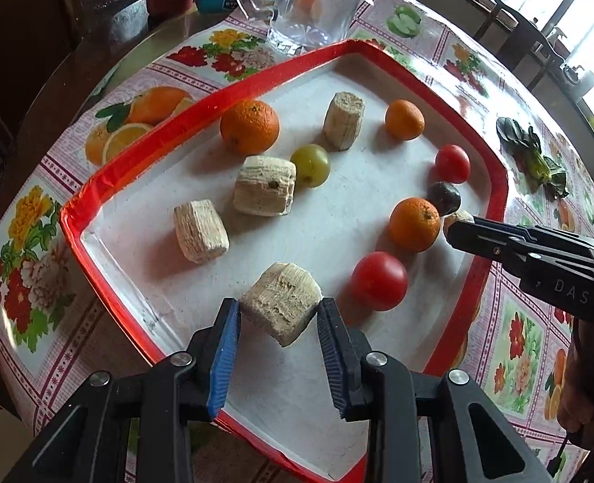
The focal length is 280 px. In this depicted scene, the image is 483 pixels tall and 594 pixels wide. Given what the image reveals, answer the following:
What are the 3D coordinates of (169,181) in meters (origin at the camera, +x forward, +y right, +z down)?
(0.150, -0.075, -0.035)

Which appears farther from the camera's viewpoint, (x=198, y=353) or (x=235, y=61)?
(x=235, y=61)

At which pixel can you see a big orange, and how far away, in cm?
(249, 126), 14.9 cm

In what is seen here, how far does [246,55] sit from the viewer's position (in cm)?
21.7

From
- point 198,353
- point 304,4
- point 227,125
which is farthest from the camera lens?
point 304,4

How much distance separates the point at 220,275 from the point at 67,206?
88 millimetres

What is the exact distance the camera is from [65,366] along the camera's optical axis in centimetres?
10.1

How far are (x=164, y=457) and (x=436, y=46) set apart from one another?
478 millimetres

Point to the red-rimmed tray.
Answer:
(78, 213)

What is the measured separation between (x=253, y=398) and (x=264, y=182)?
10.7cm

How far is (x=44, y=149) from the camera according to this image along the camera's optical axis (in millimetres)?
150

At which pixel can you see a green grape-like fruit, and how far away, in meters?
[311, 165], 0.157 meters

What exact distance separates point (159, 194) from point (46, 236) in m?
0.081

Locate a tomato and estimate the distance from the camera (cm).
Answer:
[379,281], 13.7 cm

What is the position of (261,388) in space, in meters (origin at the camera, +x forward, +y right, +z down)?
(0.128, -0.017, 0.075)

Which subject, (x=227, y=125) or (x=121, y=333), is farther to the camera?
(x=227, y=125)

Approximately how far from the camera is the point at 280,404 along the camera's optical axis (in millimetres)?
127

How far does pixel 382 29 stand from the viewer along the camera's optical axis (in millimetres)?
285

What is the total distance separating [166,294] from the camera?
0.428 feet

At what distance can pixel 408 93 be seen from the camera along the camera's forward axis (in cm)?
23.7

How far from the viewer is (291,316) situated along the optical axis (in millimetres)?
112
